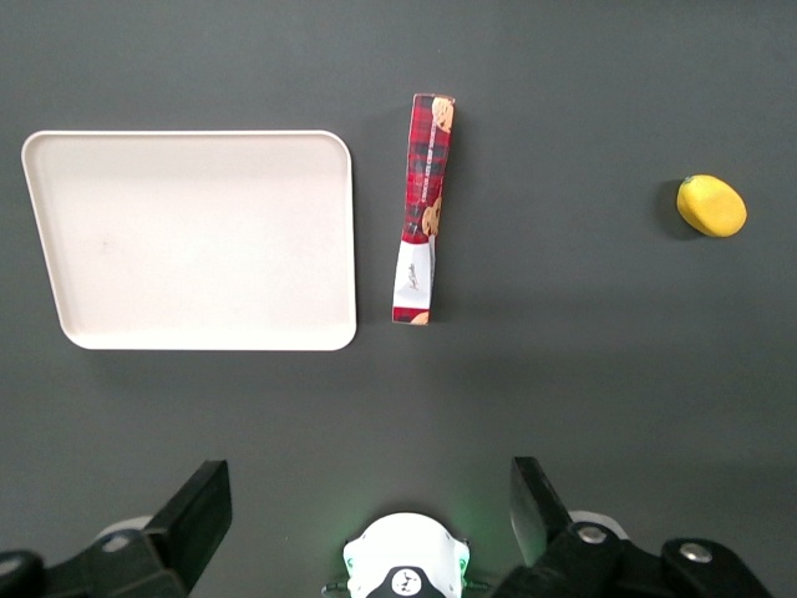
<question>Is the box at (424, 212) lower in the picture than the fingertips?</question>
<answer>no</answer>
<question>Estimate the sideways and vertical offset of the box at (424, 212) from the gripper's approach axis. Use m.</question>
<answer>0.035m to the right, then 0.090m up</answer>
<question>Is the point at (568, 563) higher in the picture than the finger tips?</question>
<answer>no</answer>
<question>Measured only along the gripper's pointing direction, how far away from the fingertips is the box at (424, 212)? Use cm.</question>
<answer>32.3cm</answer>
